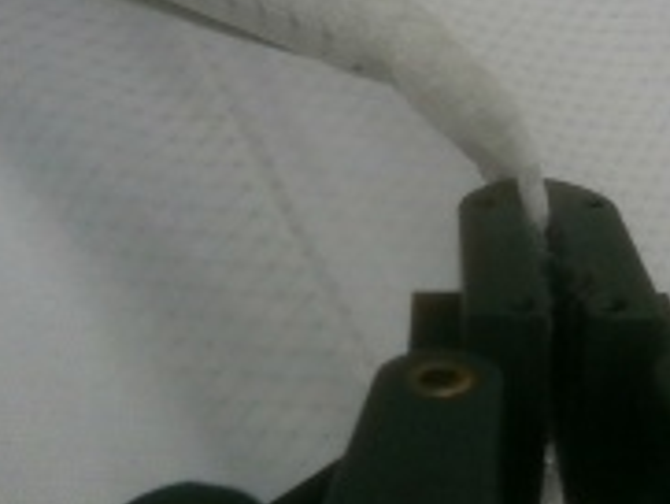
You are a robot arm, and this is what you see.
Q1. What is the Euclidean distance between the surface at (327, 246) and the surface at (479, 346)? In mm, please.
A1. approx. 128 mm

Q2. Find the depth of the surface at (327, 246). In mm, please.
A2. approx. 205 mm

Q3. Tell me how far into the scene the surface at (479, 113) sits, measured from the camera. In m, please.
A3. approx. 0.132 m

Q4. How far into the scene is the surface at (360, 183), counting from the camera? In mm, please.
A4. approx. 212 mm

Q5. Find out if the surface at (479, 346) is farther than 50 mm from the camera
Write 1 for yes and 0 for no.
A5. 1

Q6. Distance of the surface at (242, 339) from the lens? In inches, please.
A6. approx. 7.7 in

